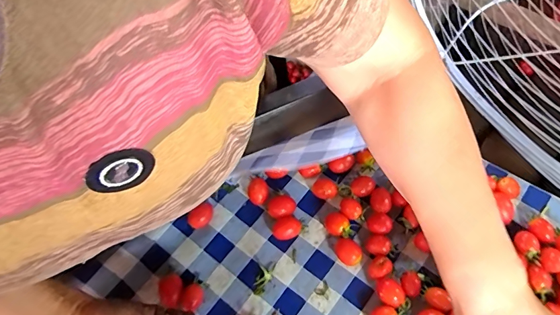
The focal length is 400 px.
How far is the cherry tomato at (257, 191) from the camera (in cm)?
44.6
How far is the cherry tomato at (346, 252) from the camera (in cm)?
41.2
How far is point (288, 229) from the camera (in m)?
0.418
